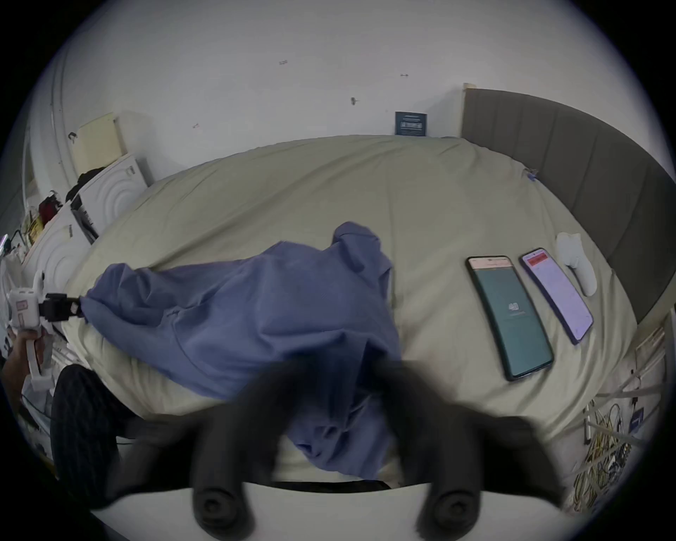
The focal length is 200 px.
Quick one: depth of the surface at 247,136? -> 92.4 centimeters
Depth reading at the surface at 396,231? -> 27.8 centimeters
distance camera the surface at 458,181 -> 37.0 centimeters
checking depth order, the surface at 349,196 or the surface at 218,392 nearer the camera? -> the surface at 218,392
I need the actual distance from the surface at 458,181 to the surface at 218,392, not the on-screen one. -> 56.6 centimeters
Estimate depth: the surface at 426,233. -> 26.9 centimeters
